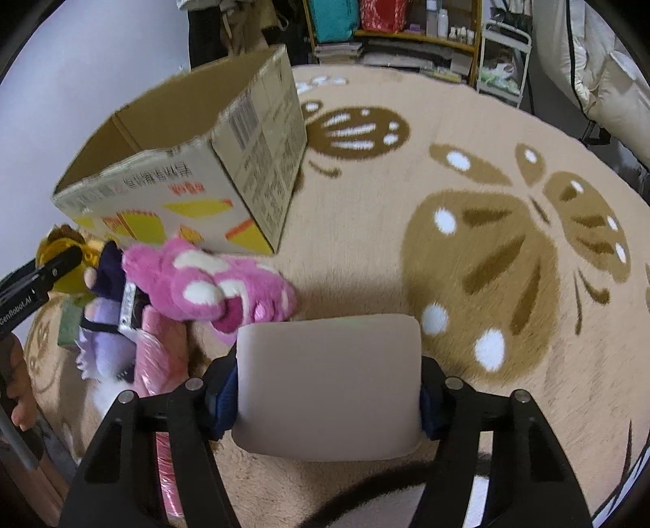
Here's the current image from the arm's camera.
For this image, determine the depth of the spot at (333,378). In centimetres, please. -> approximately 7.7 centimeters
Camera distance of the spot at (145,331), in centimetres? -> approximately 12.1 centimeters
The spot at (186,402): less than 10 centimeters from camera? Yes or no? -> yes
